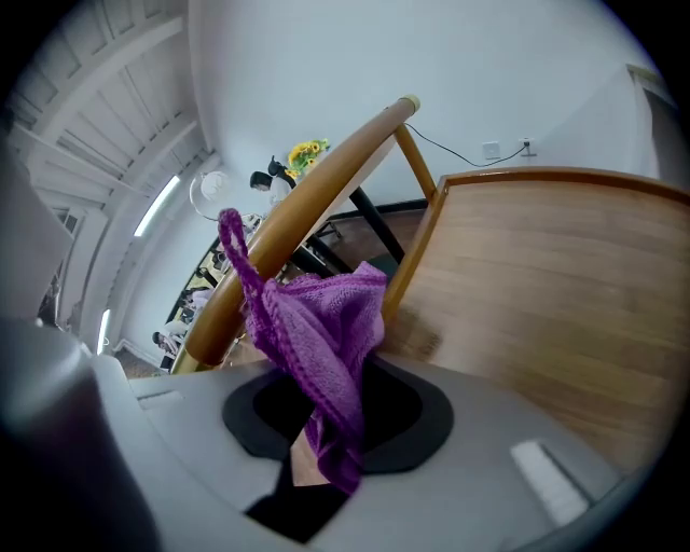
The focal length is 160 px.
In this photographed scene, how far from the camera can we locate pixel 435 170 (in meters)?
0.873

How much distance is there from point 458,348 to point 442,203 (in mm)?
175

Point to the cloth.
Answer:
(314, 322)

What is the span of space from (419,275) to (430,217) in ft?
0.243

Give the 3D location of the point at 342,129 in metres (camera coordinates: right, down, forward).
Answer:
(-0.024, -1.025, 0.944)

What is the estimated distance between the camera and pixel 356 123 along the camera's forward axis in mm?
853

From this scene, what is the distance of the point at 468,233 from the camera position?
14.3cm

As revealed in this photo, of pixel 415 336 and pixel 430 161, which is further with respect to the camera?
pixel 430 161

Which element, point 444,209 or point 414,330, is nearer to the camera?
point 414,330

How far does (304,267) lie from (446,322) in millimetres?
548

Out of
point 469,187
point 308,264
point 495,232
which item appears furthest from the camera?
point 308,264

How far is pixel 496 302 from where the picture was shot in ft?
0.323

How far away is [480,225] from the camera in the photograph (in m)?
0.138

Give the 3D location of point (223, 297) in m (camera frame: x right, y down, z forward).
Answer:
(-0.078, 0.016, 0.089)

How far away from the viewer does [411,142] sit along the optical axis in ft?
0.515

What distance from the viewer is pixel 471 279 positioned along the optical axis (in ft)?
0.396

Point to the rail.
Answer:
(314, 205)

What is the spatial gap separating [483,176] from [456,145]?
2.871ft

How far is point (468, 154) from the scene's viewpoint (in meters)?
0.654
